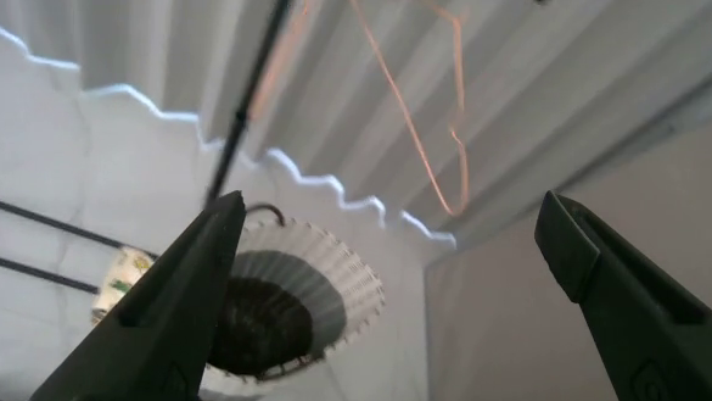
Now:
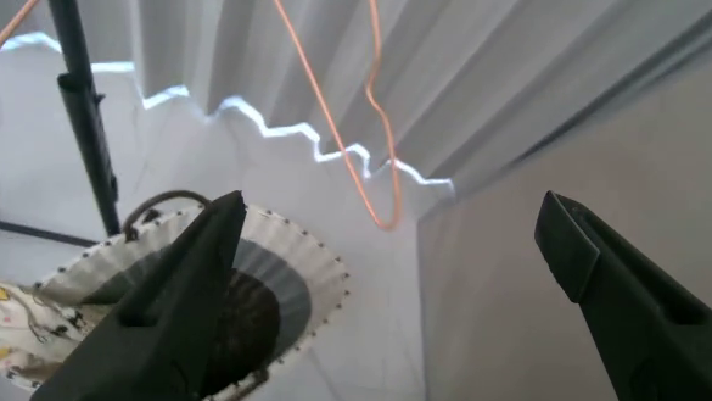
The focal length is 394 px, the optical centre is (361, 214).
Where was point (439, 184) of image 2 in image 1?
[443, 240]
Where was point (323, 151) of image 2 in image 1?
[346, 201]
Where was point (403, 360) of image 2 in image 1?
[410, 390]
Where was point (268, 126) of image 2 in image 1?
[301, 175]
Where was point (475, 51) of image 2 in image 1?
[483, 127]
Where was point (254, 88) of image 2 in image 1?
[295, 143]
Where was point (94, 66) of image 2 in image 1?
[166, 114]
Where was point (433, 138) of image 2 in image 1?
[442, 196]
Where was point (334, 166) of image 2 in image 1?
[355, 215]
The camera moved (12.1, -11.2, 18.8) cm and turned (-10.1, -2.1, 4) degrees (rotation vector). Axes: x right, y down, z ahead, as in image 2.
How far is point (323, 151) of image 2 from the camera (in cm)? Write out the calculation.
In image 1: (346, 201)
Lens distortion: small
With the camera's turn undone = (346, 201) rotated by (10.1, 2.1, -4) degrees = (357, 131)
Parallax in x = 357 − 323 = 34 px
Pixels from centre = 357 − 361 = -4 px
Depth = (focal length × move right − pixels from centre × move ahead) / parallax = (394 × 12.1 − (-4) × 18.8) / 34 = (4767.4 − (-75.2)) / 34 = 4842.6 / 34 = 142.4 cm
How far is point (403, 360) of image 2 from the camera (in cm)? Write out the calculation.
In image 1: (410, 390)
Lens distortion: small
With the camera's turn undone = (410, 390) rotated by (10.1, 2.1, -4) degrees = (431, 309)
Parallax in y = 309 − 360 = -51 px
Pixels from centre = 309 − 214 = 95 px
Depth = (focal length × move down − pixels from centre × move ahead) / parallax = (394 × (-11.2) − 95 × 18.8) / (-51) = (-4412.8 − 1786) / (-51) = -6198.8 / (-51) = 121.5 cm
